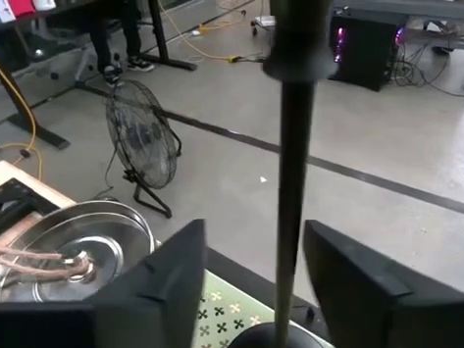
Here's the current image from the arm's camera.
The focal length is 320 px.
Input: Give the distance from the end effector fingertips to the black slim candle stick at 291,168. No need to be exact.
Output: 5 centimetres
